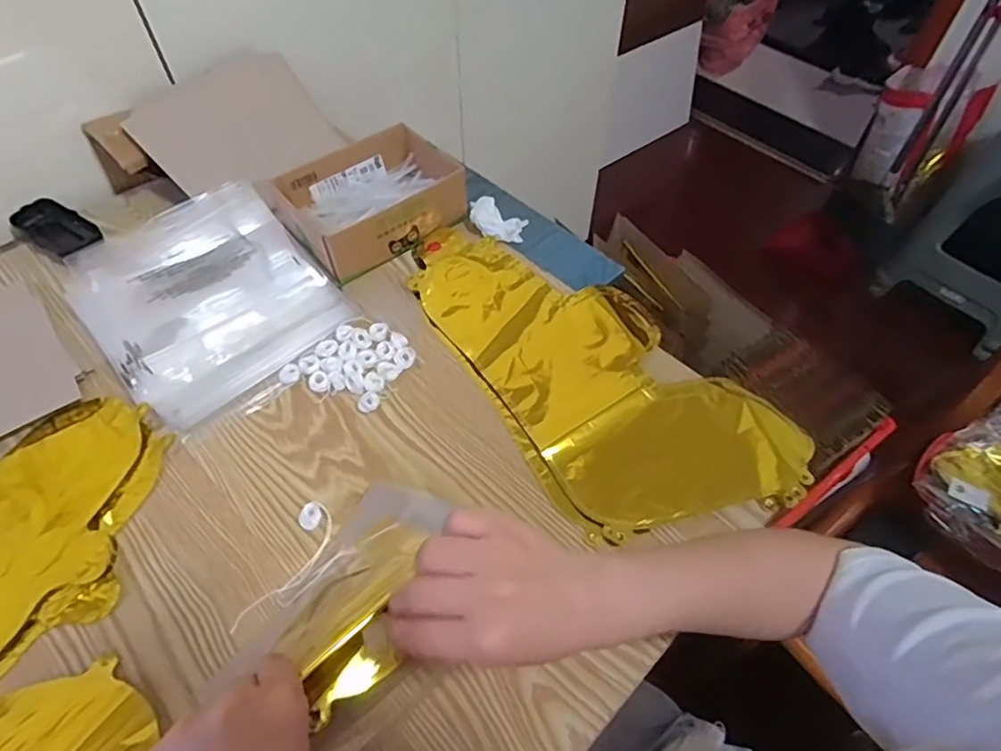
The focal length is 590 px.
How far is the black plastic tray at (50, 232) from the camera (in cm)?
66.7
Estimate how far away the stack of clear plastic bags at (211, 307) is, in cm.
62.1
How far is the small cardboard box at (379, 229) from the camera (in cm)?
67.9
